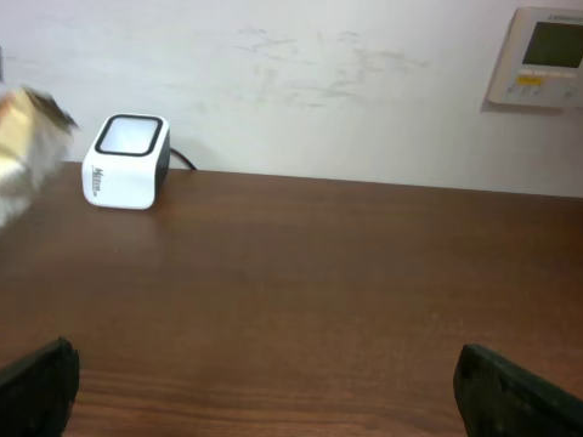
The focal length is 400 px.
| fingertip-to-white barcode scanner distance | 0.445 metres |
